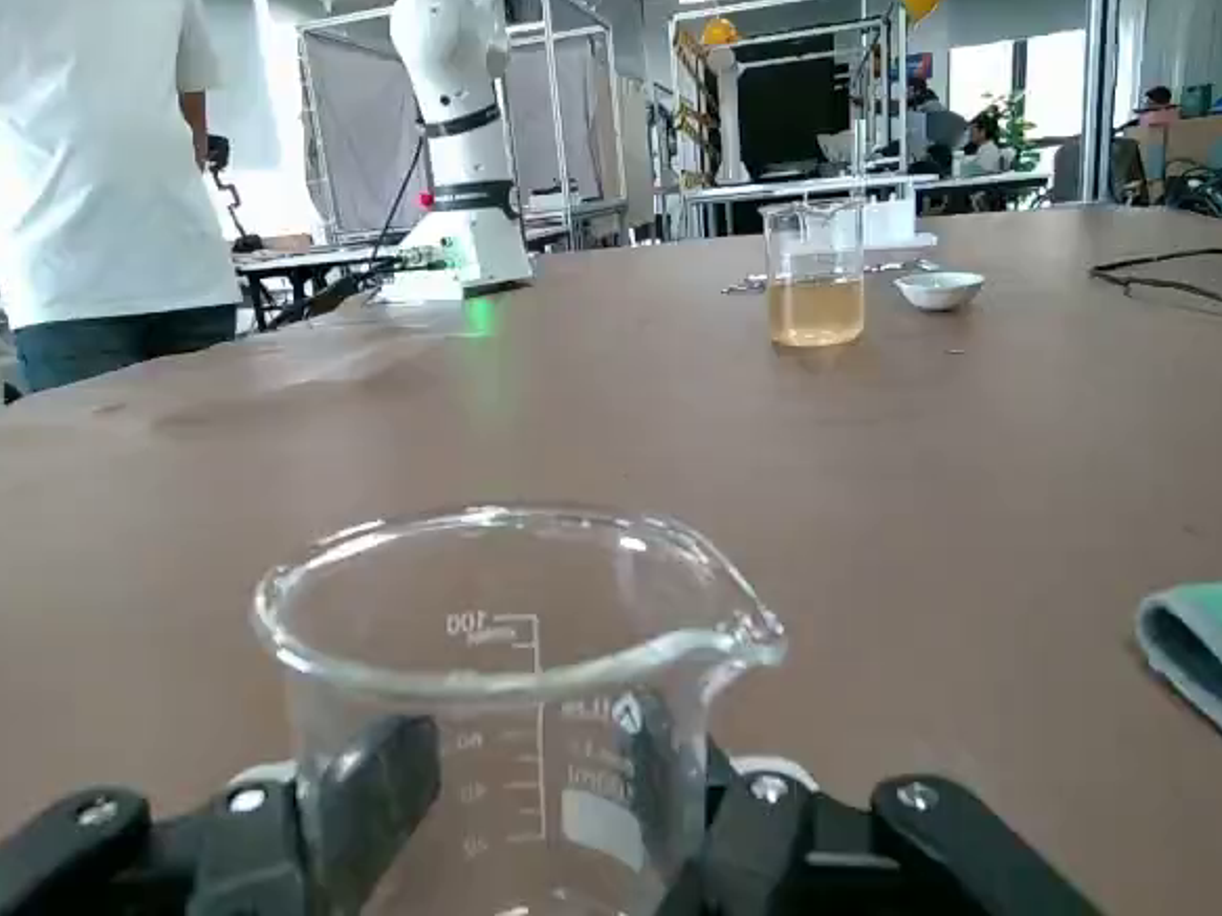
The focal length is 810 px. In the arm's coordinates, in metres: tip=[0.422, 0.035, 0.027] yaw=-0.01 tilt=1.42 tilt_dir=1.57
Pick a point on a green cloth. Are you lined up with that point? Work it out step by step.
Green cloth: pixel (1191, 627)
Going straight down, the gripper lands at: (536, 700)
Offset right in the picture: about 0.149 m
Offset up in the picture: about 0.030 m
Picture right, in the arm's axes = (cos(yaw), sin(yaw)) = (cos(-0.01), sin(-0.01)) = (1.000, -0.010)
Picture up, in the arm's axes = (-sin(yaw), cos(yaw)) = (0.010, 1.000)
Move = offset right * picture right + offset up * picture up = 0.149 * (1.000, -0.010) + 0.030 * (0.010, 1.000) = (0.149, 0.029) m
Goal = tip + move = (0.422, 0.035) + (0.149, 0.029) = (0.571, 0.064) m
Distance to move = sqrt(0.149^2 + 0.029^2) = 0.152 m
Lined up (within 0.02 m)? 0.152 >= 0.02, so no
